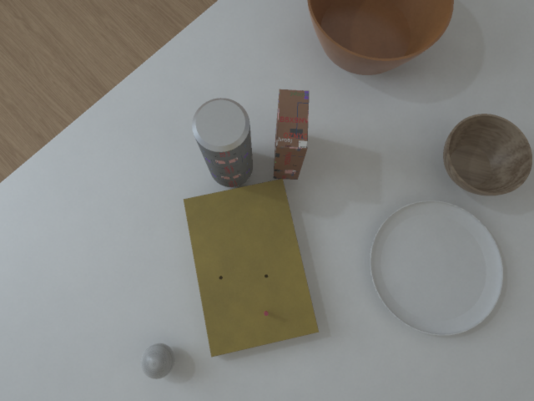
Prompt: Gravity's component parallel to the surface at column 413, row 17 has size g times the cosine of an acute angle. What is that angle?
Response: 22 deg

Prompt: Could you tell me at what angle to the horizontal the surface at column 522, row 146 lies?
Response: 80 deg

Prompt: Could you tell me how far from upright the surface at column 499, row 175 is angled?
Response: 35 deg

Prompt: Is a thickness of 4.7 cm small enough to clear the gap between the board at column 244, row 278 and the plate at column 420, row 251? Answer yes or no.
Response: yes

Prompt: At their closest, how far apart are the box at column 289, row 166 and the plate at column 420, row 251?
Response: 11.2 cm

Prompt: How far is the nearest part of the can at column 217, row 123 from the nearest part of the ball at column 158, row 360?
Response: 18.8 cm

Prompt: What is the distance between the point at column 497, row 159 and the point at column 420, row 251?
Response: 15.1 cm

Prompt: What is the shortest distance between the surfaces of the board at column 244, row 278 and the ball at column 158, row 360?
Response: 3.8 cm

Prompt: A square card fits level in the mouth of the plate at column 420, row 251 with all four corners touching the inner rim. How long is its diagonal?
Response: 15.1 cm

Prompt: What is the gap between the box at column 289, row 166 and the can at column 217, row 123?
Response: 2.6 cm

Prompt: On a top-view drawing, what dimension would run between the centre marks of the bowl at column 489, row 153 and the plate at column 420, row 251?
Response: 13.5 cm

